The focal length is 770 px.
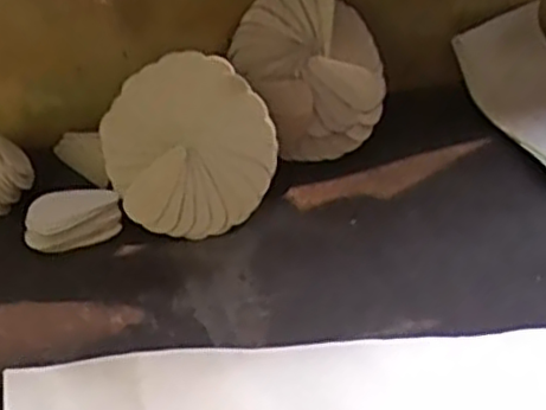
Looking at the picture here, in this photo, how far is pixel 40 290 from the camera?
1.905ft

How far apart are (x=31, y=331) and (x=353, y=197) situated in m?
0.29

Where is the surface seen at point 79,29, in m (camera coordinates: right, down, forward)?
(-0.157, -0.140, 0.637)

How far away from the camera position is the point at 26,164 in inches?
24.88

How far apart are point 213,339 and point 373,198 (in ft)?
0.68

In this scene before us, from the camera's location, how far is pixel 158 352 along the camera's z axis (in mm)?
517

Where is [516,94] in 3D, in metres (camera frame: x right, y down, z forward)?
(0.229, -0.102, 0.759)

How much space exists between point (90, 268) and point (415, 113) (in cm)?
35.4

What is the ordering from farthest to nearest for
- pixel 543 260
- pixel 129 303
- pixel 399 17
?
1. pixel 399 17
2. pixel 543 260
3. pixel 129 303

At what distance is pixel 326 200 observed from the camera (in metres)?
0.68

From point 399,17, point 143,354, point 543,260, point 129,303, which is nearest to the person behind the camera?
point 143,354

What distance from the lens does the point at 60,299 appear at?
1.873 feet

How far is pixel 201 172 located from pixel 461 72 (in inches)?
11.81

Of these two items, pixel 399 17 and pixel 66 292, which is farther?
pixel 399 17

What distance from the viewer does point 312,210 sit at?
0.67 m

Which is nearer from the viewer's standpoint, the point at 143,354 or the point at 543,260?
the point at 143,354

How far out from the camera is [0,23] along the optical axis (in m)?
0.62

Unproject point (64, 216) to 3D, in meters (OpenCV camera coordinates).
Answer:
(-0.164, 0.009, 0.603)

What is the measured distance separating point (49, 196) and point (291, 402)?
9.95 inches

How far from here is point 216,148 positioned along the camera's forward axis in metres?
0.60

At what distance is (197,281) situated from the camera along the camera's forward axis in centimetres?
59.1

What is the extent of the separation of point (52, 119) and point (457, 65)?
37.9 centimetres
